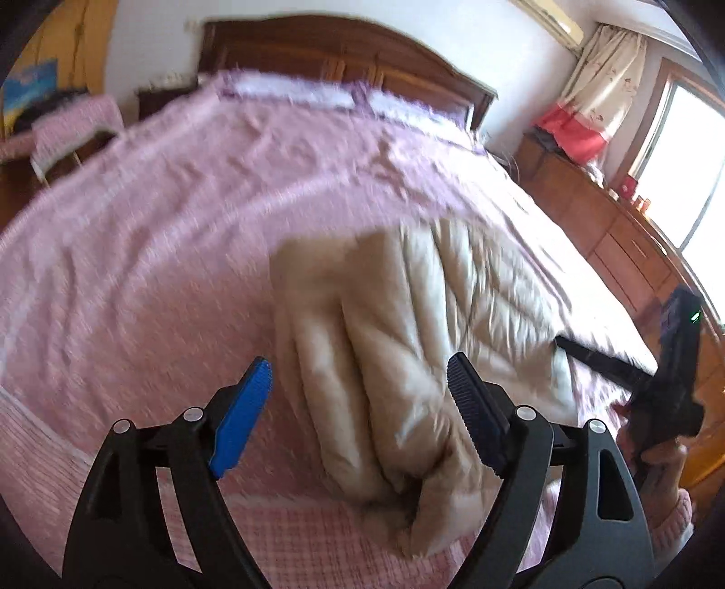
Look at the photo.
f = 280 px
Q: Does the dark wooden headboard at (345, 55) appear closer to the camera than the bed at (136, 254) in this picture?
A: Nope.
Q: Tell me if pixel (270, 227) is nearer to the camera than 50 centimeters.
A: Yep.
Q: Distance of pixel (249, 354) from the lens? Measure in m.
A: 0.216 meters.
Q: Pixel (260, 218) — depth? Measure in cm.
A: 35.9 centimeters.
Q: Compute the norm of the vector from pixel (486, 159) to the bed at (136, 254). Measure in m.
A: 1.620 meters.
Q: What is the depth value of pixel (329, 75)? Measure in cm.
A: 129.2 centimeters.
